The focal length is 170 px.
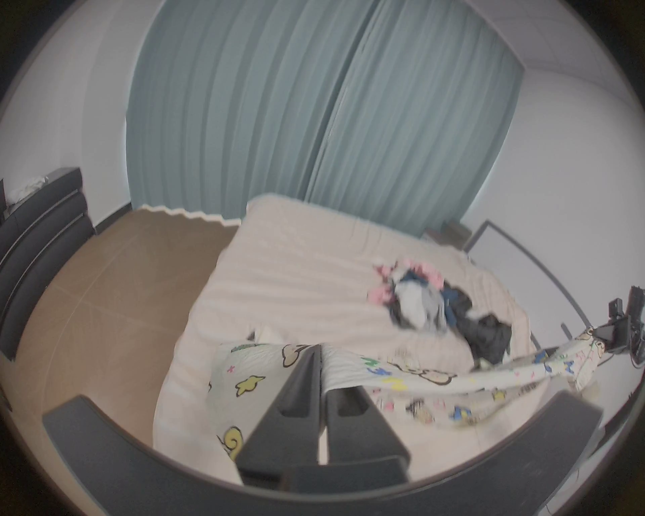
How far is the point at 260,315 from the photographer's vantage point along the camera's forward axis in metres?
0.40

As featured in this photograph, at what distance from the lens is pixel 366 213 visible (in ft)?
4.85

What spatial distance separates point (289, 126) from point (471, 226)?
6.447 feet

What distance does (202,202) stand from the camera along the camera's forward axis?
4.094ft

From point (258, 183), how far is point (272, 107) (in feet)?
1.83

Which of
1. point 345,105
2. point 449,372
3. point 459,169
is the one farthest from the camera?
point 459,169

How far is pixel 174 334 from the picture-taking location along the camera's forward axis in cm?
60.1

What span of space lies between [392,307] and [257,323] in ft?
1.40

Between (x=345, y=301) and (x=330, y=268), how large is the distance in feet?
0.51

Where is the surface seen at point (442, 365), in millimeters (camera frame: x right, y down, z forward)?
(380, 340, 420)

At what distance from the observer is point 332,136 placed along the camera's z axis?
1055 mm

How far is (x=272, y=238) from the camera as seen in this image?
0.69 metres

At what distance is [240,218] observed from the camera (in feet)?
4.57

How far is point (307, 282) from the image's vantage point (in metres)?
0.55

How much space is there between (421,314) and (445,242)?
1534 mm

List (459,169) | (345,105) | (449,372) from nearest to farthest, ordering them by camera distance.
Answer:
(449,372) → (345,105) → (459,169)

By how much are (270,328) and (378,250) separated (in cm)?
69.5

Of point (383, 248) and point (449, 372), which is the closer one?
point (449, 372)

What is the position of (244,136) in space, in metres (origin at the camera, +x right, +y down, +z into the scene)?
(-0.535, -0.841, 0.997)

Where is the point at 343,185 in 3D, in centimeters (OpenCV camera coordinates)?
(17.4, -56.6, 129.9)

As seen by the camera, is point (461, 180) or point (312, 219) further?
point (461, 180)

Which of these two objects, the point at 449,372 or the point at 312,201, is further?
the point at 312,201

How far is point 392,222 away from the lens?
156.9cm
